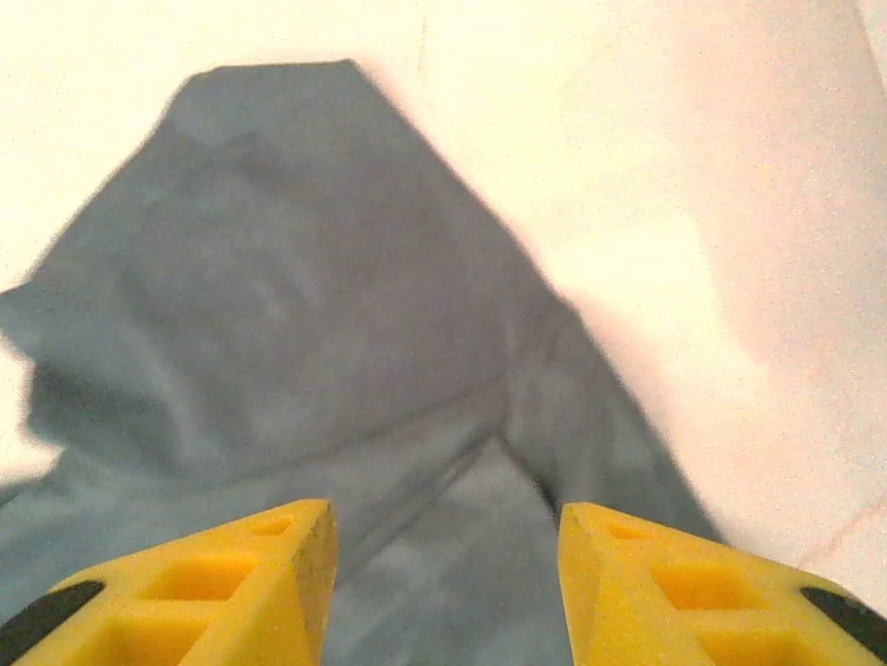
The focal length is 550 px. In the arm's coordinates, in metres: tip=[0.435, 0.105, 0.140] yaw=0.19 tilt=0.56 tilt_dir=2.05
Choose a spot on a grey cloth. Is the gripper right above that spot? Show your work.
Grey cloth: pixel (284, 312)
Where the gripper would land: (503, 441)
Offset right in the picture ~ -0.092 m
Offset up in the picture ~ 0.052 m
Picture right, in the arm's axes = (cos(yaw), sin(yaw)) = (cos(0.19), sin(0.19)) = (0.982, 0.189)
Picture up, in the arm's axes = (-sin(yaw), cos(yaw)) = (-0.189, 0.982)
Move = offset right * picture right + offset up * picture up = -0.092 * (0.982, 0.189) + 0.052 * (-0.189, 0.982) = (-0.100, 0.034) m
Target = tip + move = (0.435, 0.105) + (-0.100, 0.034) = (0.335, 0.139) m
Length of the move = sqrt((-0.100)**2 + 0.034**2) = 0.106 m
Lined up (within 0.02 m)? 0.106 >= 0.02, so no
